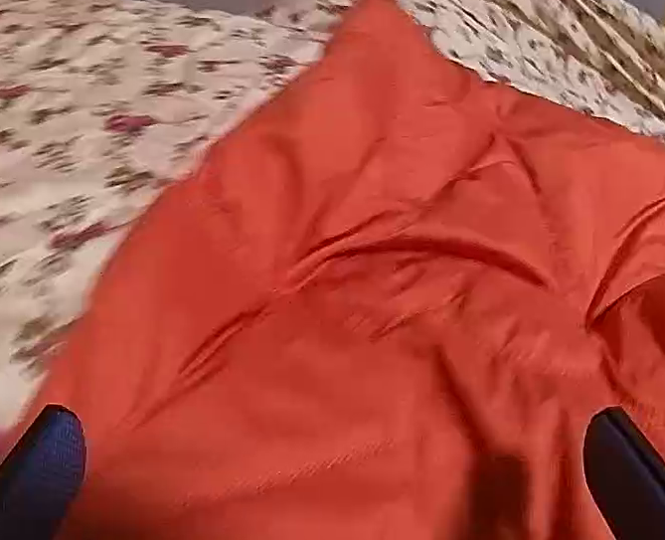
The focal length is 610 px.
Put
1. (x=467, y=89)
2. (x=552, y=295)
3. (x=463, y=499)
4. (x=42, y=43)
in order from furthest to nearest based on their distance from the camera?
(x=42, y=43) > (x=467, y=89) > (x=552, y=295) > (x=463, y=499)

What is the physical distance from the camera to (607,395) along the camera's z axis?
16.5 cm

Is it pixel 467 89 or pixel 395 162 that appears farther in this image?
pixel 467 89

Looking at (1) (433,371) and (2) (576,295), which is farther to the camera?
(2) (576,295)

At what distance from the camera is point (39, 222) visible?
26.2 centimetres

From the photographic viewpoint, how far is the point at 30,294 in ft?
0.740

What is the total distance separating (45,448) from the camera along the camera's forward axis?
8.8 centimetres

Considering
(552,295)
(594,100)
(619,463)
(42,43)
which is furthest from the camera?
(594,100)

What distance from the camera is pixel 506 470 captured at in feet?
0.482

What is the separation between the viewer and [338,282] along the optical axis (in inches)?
7.48

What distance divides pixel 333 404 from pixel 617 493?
0.266 feet

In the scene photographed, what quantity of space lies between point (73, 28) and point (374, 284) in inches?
15.61

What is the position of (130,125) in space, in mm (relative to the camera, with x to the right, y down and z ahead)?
(-118, -83, 338)

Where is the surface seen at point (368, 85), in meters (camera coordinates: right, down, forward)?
(0.013, -0.069, 0.224)

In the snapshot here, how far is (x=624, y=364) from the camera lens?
0.568ft

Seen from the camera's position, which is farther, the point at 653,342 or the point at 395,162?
the point at 395,162

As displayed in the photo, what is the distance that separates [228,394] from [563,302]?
110mm

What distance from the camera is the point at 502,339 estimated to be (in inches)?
6.92

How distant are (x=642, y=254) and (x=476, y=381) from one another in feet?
0.305

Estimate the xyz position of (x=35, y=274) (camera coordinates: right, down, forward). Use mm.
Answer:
(-124, 3, 236)

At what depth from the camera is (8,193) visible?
27.5 cm

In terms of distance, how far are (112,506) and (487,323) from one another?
0.382 ft

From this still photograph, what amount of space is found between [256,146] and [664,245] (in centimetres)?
15.5
